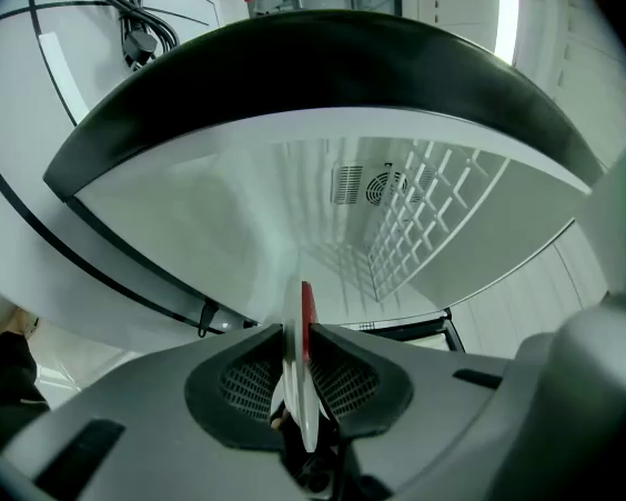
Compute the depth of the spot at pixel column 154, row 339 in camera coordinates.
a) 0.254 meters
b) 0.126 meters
b

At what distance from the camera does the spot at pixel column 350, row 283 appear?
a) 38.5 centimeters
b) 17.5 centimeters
a

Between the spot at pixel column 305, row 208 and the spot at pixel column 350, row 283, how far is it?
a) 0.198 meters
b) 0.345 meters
a

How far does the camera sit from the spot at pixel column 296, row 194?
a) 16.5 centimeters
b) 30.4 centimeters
b

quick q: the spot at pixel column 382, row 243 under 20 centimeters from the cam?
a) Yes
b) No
b

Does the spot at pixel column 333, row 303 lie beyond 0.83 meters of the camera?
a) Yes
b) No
b

